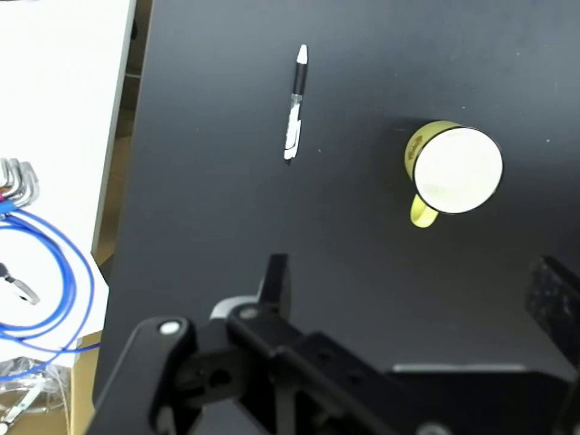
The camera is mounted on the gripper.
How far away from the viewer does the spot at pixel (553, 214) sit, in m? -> 0.548 meters
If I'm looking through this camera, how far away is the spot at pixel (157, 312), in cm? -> 64.5 centimeters
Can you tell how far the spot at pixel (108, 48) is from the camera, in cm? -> 54.2 centimeters
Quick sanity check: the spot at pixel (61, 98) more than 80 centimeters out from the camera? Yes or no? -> no
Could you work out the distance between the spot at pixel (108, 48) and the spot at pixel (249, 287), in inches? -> 13.5 inches
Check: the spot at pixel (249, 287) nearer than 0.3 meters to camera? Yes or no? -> no
